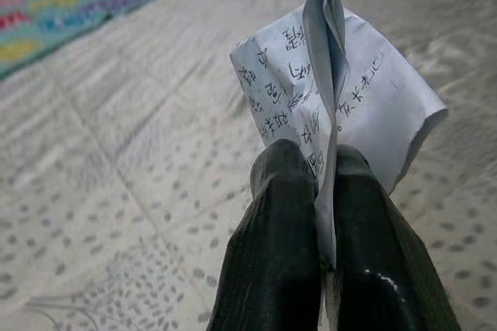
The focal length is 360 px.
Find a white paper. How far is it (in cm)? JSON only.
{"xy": [373, 103], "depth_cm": 10.3}
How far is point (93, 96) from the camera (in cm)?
44.5
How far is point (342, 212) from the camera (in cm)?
6.5
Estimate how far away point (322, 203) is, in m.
0.069
